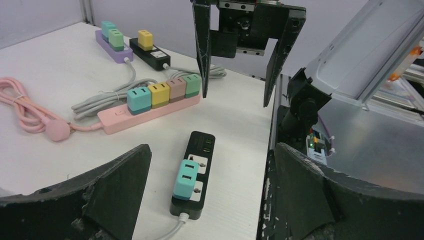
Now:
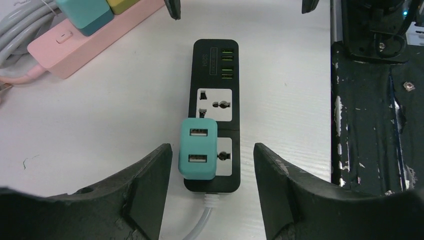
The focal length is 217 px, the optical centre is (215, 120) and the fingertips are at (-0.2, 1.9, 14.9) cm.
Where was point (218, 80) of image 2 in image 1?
[201, 152]
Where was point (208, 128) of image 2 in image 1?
[194, 165]
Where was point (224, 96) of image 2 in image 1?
[203, 161]
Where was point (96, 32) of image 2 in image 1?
[138, 114]
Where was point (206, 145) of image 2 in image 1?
[192, 172]
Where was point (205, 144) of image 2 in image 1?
[191, 172]
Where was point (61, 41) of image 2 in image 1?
[118, 114]
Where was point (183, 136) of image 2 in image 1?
[181, 166]
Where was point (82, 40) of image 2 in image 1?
[130, 116]
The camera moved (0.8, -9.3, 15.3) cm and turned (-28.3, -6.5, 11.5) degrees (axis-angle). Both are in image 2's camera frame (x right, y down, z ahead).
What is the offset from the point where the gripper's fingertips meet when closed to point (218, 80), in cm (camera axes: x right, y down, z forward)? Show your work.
In image 1: (201, 152)
Lens distortion: small
With the camera's turn undone = (201, 152) rotated by (28.3, 6.5, -11.5) degrees = (222, 42)
Parallax in y = 42 - 80 = -38 px
Pixels from centre = 42 - 120 = -78 px
Depth = (focal length * move down - pixels from centre * move ahead) / parallax = (217 * (-9.3) - (-78) * 15.3) / (-38) = (-2018.1 - (-1193.4)) / (-38) = -824.7 / (-38) = 21.7 cm
Right of the camera = (x - centre x) * depth / focal length = (218 - 215) * 21.7 / 217 = 0.3 cm
Down from the camera = (y - centre y) * depth / focal length = (80 - 120) * 21.7 / 217 = -4.0 cm
Offset = (right, down, depth) - fingertips = (0.3, -4.0, 21.7) - (-0.2, 1.9, 14.9) = (0.5, -5.9, 6.8) cm
Would closing now pinch that exact spot? no
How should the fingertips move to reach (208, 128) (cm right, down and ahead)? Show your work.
In image 1: (194, 165)
Lens distortion: small
With the camera's turn undone = (194, 165) rotated by (28.3, 6.5, -11.5) degrees = (217, 57)
Parallax in y = 57 - 128 = -71 px
Pixels from centre = 57 - 120 = -63 px
Depth = (focal length * move down - pixels from centre * move ahead) / parallax = (217 * (-9.3) - (-63) * 15.3) / (-71) = (-2018.1 - (-963.9)) / (-71) = -1054.2 / (-71) = 14.8 cm
Right of the camera = (x - centre x) * depth / focal length = (208 - 215) * 14.8 / 217 = -0.5 cm
Down from the camera = (y - centre y) * depth / focal length = (128 - 120) * 14.8 / 217 = 0.5 cm
Offset = (right, down, depth) - fingertips = (-0.5, 0.5, 14.8) - (-0.2, 1.9, 14.9) = (-0.3, -1.4, -0.1) cm
Would closing now pinch that exact spot? maybe
